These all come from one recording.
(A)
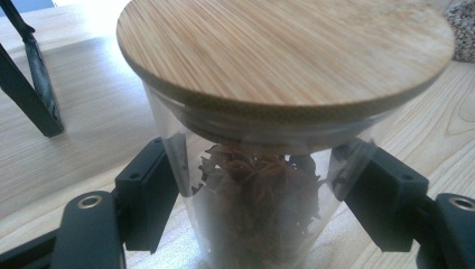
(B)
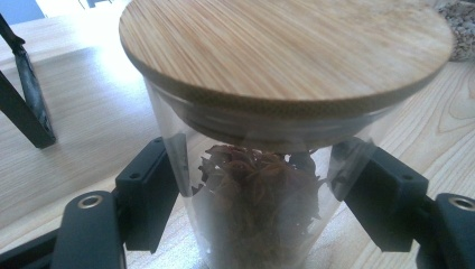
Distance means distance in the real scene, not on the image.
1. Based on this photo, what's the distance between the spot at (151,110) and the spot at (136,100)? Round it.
2 cm
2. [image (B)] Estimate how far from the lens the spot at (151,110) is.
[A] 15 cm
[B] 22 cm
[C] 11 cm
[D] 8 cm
[B]
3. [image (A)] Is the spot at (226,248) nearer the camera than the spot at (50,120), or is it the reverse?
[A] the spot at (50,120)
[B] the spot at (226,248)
[B]
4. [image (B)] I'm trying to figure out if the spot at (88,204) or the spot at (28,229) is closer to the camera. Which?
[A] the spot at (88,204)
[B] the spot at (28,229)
[A]
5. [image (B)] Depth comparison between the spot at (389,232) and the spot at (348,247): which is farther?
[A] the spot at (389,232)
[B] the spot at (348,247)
[B]
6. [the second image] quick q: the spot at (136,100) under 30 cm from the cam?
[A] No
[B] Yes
[B]
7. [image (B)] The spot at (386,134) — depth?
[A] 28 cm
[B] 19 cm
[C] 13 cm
[B]
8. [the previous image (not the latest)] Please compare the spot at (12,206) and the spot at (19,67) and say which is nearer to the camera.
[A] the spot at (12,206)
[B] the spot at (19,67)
[A]
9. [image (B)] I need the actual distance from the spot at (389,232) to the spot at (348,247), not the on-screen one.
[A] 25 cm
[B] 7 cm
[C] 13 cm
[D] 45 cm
[B]
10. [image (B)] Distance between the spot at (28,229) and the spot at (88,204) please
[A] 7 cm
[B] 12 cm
[B]
